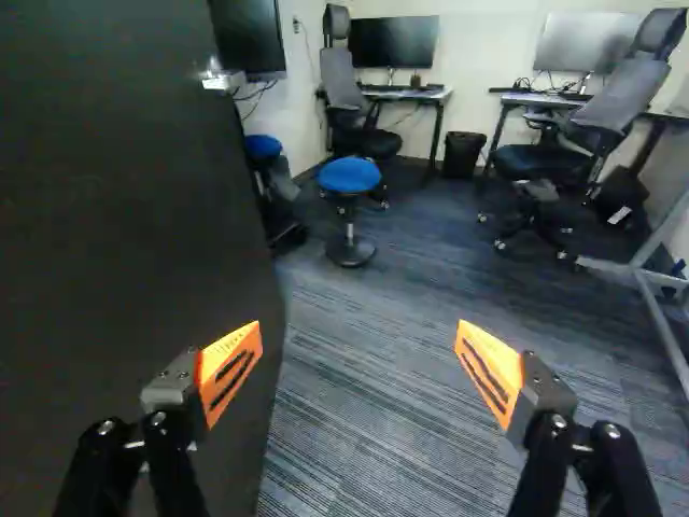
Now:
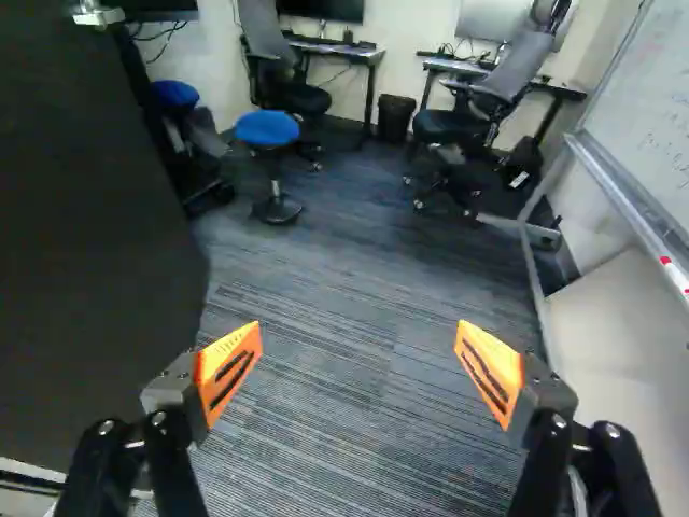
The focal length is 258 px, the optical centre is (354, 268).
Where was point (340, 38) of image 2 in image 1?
[408, 83]
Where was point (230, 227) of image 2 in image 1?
[305, 270]
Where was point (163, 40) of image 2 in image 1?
[255, 99]
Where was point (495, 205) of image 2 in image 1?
[594, 245]
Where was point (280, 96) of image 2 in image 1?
[352, 142]
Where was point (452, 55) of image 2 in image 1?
[529, 88]
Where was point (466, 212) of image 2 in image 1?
[561, 254]
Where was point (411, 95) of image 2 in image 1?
[481, 130]
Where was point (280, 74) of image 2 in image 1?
[350, 122]
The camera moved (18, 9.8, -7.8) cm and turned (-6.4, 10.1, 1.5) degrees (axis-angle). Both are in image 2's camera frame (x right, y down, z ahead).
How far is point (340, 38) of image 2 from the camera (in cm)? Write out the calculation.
Same point in image 1: (408, 83)
Lens distortion: small
With the camera's turn undone = (408, 83) rotated by (6.4, -10.1, -1.5) degrees = (359, 39)
Parallax in x = 359 − 340 = 19 px
Pixels from centre = 359 − 354 = 5 px
Depth = (focal length × move right − pixels from centre × move ahead) / parallax = (258 × 18 − 5 × (-7.8)) / 19 = (4644 − (-39)) / 19 = 4683 / 19 = 246.5 cm
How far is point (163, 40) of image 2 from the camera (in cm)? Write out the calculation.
Same point in image 1: (255, 99)
Lens distortion: too large to triangulate
Depth by eye ≈ 154.5 cm
